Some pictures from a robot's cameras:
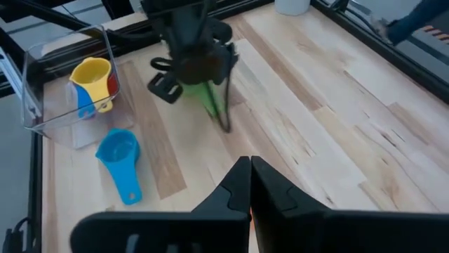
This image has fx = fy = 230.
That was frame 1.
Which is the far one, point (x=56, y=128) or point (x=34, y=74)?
Point (x=34, y=74)
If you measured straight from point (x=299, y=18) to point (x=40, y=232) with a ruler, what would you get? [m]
Roughly 0.713 m
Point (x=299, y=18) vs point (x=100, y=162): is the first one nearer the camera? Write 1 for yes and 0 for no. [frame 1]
0
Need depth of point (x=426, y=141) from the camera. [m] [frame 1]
Roughly 0.378 m
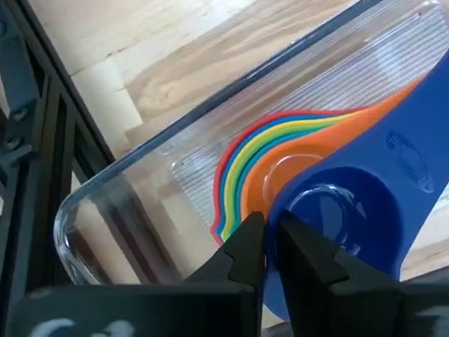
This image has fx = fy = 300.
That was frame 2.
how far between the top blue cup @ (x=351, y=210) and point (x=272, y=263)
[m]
Roughly 0.040 m
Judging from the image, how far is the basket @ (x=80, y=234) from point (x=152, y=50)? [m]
Roughly 0.142 m
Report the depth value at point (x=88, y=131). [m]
Roughly 0.206 m
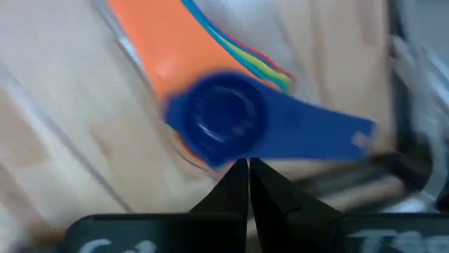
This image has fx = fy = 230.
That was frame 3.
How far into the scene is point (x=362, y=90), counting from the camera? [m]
Roughly 0.209 m
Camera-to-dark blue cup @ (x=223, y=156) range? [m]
Roughly 0.133 m
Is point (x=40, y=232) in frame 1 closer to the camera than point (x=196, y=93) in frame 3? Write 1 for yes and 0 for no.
0
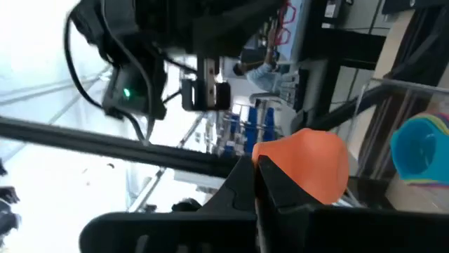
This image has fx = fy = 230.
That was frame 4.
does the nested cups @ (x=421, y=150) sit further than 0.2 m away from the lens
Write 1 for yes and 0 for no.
1
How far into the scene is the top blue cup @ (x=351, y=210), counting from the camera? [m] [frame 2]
Roughly 0.115 m
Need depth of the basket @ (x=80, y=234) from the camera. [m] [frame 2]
Roughly 0.229 m
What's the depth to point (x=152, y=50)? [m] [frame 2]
Roughly 0.200 m
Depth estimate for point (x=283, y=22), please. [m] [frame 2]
Roughly 0.188 m
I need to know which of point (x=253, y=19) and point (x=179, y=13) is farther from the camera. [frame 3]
Point (x=253, y=19)
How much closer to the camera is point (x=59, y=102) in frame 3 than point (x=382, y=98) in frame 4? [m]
0.138 m
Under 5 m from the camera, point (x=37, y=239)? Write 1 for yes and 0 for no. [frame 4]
1
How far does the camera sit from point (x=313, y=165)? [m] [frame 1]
Roughly 0.374 m
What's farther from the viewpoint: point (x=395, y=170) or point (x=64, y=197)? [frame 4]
Point (x=64, y=197)
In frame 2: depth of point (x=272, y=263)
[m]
Roughly 0.098 m
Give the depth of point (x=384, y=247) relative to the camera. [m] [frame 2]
Roughly 0.107 m
